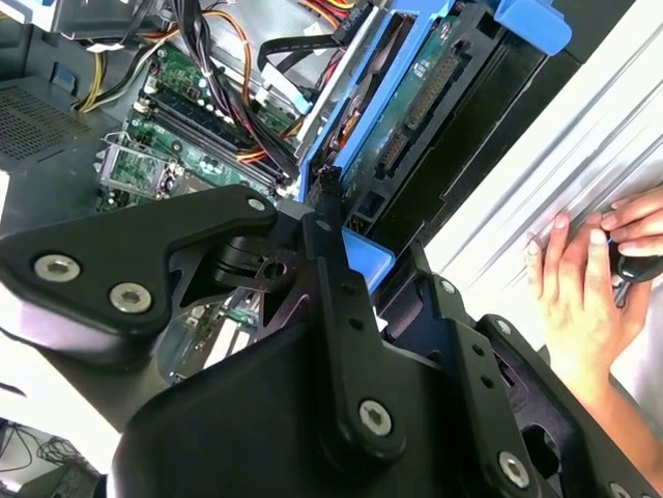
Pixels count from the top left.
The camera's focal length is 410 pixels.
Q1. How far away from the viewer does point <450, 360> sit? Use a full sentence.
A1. The distance between the lens and point <450, 360> is 9.1 cm.

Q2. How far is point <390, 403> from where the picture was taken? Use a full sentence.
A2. Point <390, 403> has a depth from the camera of 6.8 cm.

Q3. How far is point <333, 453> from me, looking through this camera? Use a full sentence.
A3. Measured from the camera, point <333, 453> is 6.1 cm away.

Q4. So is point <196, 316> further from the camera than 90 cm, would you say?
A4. nope

